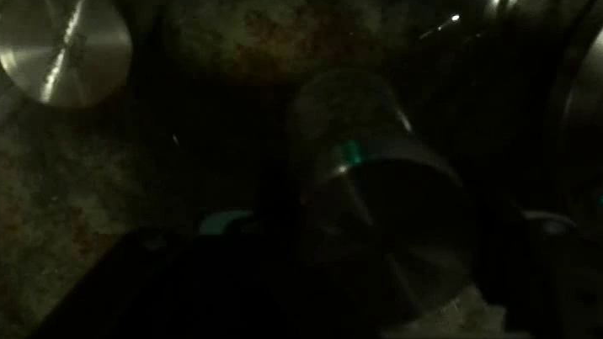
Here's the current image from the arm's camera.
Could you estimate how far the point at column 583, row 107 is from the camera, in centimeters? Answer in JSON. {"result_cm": 28.9}
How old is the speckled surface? I can't tell its age from the photo.
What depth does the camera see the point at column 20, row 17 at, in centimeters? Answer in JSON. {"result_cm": 18.5}
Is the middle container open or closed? Closed
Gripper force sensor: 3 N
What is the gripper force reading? 3 N
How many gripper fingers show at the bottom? Two fingers
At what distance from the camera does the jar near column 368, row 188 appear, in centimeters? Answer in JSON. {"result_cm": 14.1}
